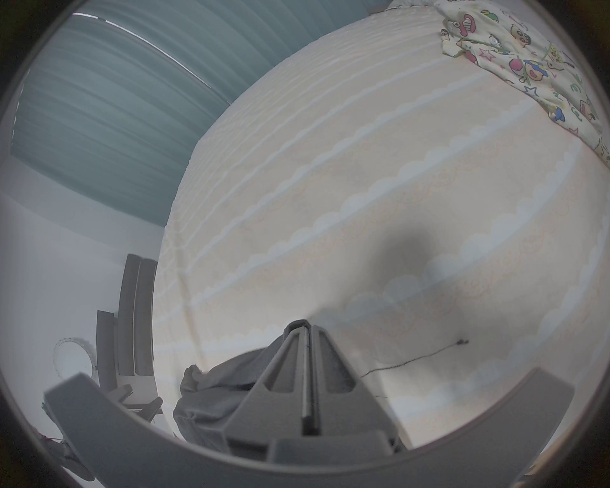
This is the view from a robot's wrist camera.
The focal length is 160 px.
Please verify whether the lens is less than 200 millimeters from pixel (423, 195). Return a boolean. true
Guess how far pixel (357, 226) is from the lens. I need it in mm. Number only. 126
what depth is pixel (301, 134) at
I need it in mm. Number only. 209
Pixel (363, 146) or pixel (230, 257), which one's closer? pixel (363, 146)
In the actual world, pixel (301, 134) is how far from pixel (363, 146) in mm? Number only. 109
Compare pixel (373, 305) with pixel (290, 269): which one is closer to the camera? pixel (373, 305)
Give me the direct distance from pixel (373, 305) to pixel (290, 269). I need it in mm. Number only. 78
